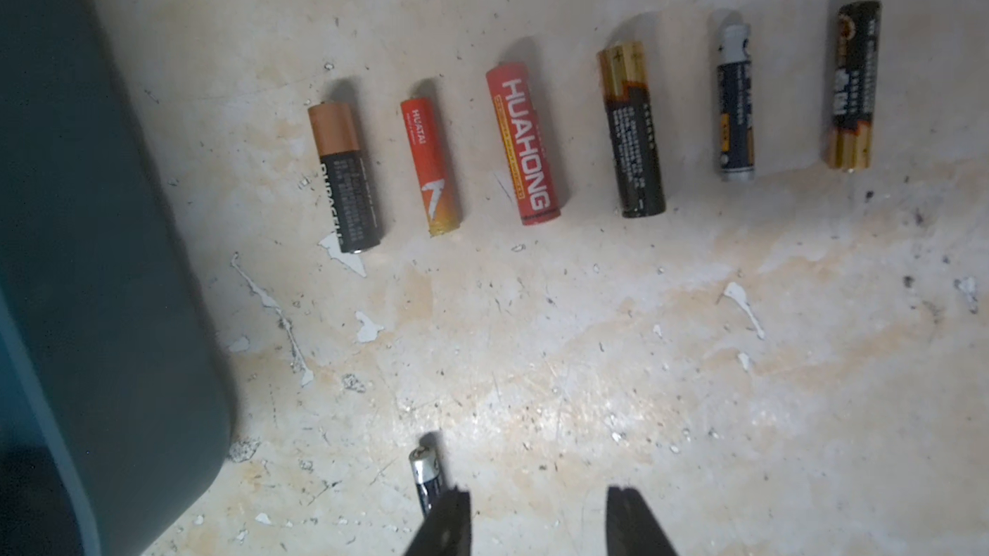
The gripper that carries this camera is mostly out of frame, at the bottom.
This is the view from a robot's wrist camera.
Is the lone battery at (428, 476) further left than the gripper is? yep
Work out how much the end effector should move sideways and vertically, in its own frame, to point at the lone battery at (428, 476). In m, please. left by 0.039 m; down by 0.066 m
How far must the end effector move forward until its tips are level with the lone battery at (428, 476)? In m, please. about 0.064 m
